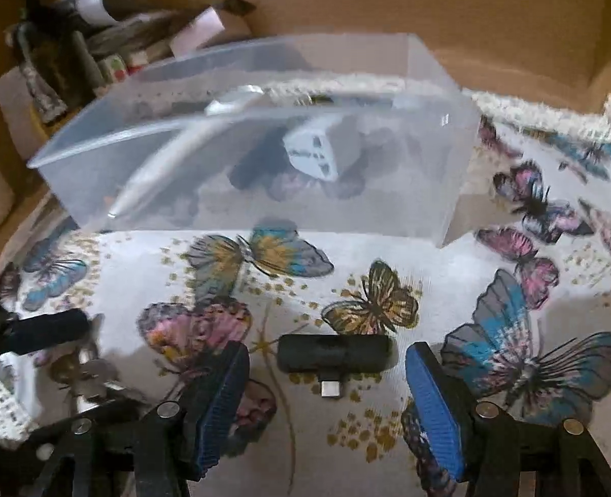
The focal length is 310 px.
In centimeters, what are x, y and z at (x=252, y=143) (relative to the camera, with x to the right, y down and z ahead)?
(-2.3, -4.5, 12.8)

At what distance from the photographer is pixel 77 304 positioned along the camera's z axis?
6.21 inches

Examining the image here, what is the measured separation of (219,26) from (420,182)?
28.9 cm

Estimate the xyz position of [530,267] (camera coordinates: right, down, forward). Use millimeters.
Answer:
(121, 8, 138)

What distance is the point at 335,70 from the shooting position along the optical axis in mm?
251

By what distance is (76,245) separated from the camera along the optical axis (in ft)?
0.625

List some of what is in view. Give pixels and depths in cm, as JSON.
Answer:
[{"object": "small black USB-C adapter", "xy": [337, 353], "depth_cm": 12.2}, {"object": "butterfly cloth", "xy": [537, 352], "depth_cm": 10.8}]

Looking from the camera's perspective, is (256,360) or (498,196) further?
(498,196)

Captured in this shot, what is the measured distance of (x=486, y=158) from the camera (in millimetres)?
199

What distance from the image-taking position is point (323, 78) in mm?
286

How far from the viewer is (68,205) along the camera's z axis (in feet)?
0.576

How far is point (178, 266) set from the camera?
0.535 feet

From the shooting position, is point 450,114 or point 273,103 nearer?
point 450,114

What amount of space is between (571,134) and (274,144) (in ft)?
0.975

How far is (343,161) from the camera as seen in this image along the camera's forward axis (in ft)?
0.426

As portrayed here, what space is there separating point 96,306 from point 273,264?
11.2 centimetres

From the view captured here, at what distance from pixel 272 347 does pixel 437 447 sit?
3.14 inches
